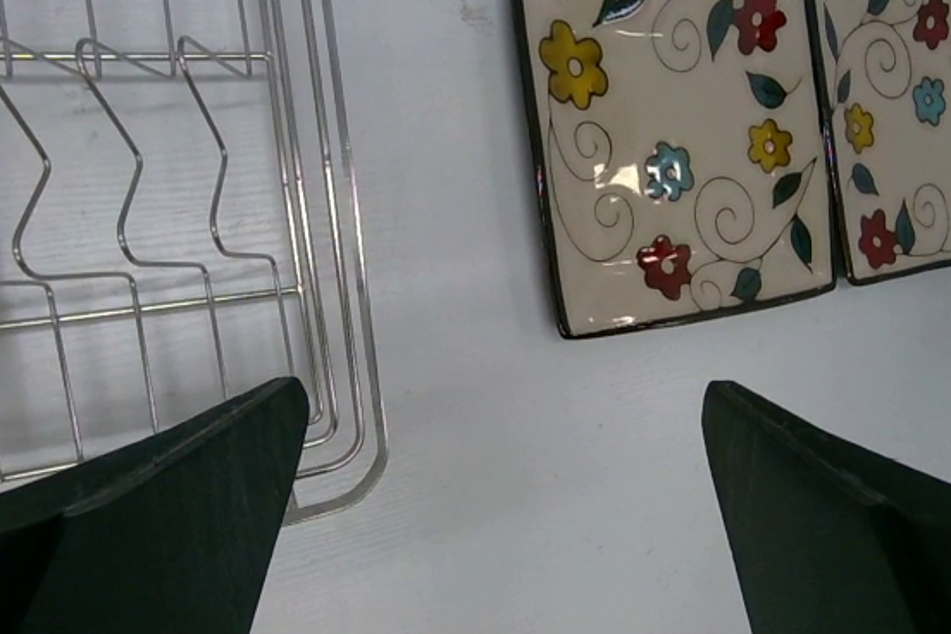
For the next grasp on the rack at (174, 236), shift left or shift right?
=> Left
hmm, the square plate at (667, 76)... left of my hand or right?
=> Right
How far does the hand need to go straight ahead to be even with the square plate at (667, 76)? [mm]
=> 282 millimetres
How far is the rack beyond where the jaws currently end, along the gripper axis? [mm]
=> 145 millimetres
